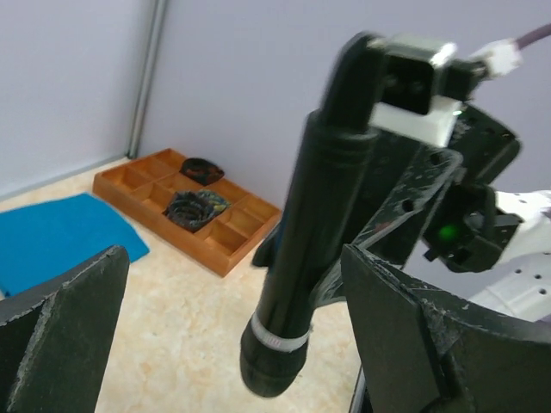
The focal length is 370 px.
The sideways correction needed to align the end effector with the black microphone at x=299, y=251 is 3.3 centimeters right.
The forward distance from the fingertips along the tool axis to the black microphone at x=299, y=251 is 2.1 centimeters.
